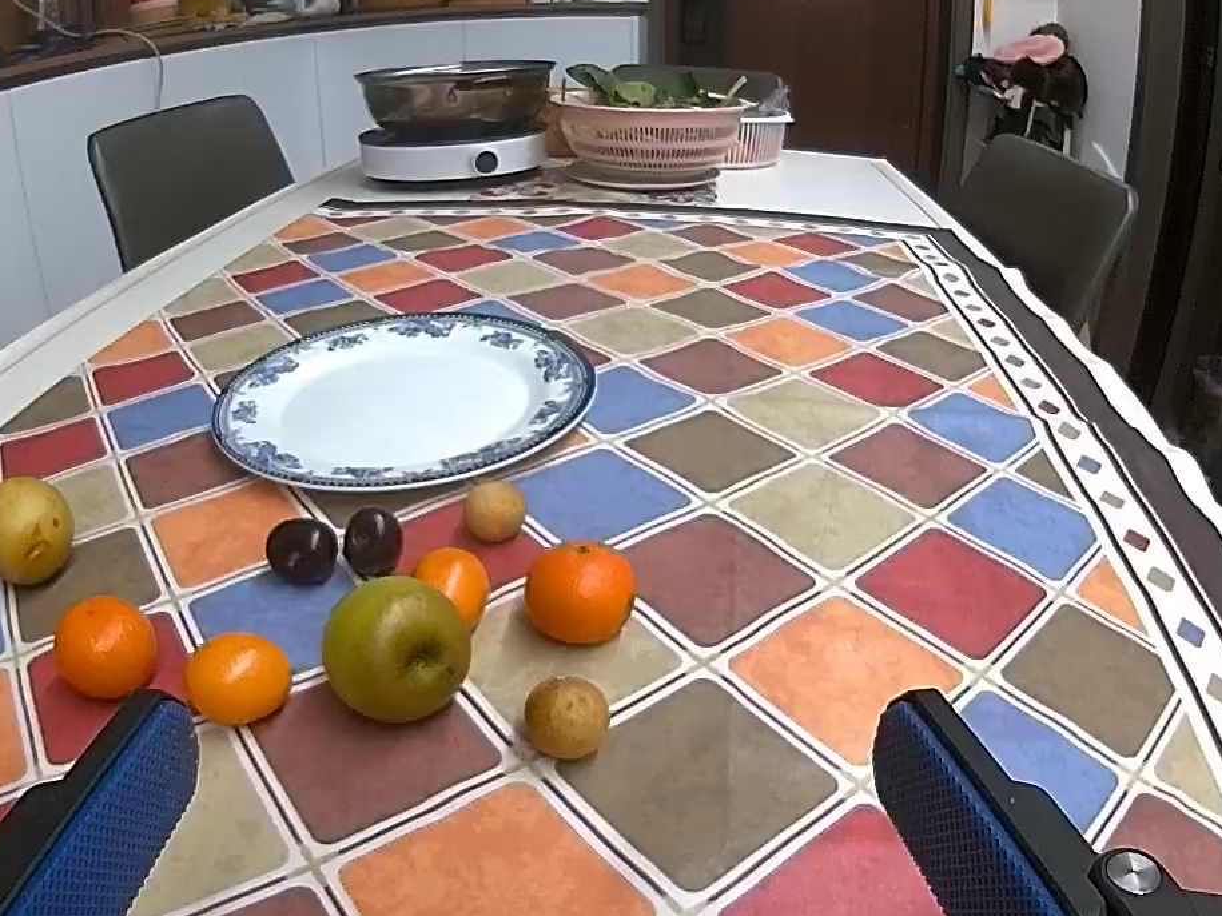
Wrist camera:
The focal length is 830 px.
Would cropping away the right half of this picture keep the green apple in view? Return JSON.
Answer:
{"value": "yes"}
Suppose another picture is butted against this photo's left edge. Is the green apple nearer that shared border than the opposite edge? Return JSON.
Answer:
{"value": "yes"}
